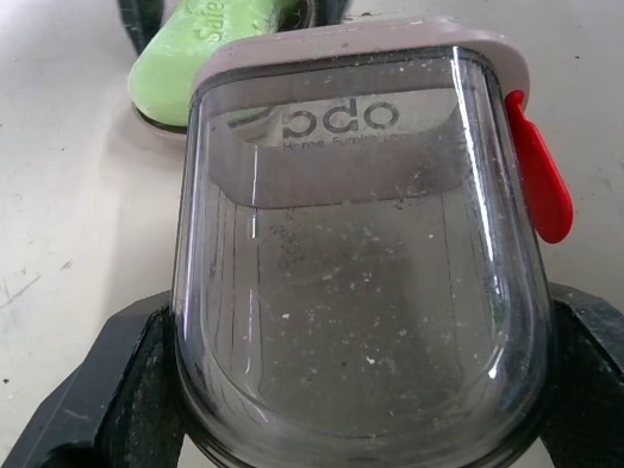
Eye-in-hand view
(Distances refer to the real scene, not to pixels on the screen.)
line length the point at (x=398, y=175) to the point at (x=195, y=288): 4.3 cm.
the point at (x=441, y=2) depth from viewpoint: 18.7 cm.
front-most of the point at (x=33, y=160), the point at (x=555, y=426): The point at (x=555, y=426).
